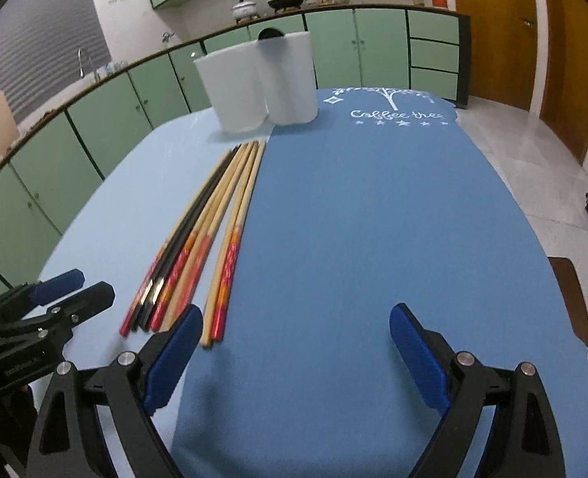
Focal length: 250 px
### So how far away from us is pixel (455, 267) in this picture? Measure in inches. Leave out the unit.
5.4

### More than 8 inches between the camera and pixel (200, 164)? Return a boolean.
true

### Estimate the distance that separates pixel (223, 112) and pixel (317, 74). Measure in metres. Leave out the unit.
1.764

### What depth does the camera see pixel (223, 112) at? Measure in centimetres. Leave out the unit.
30.9

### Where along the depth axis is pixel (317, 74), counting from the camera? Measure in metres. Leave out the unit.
1.655

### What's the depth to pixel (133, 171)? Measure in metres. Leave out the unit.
0.337

